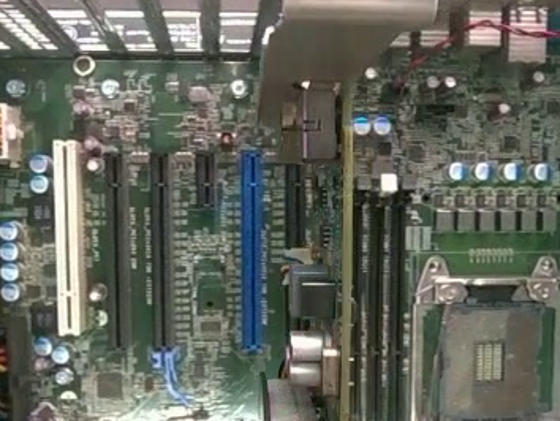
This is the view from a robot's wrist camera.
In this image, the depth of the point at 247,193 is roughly 11.1 inches.
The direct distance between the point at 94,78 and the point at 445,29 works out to 6.2 inches.
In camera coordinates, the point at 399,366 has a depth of 11.6 inches.
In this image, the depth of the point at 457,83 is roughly 11.7 inches.
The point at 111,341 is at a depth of 10.8 inches.
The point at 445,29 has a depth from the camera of 11.1 inches.
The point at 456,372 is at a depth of 11.7 inches.
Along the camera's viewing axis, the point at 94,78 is 11.2 inches out.
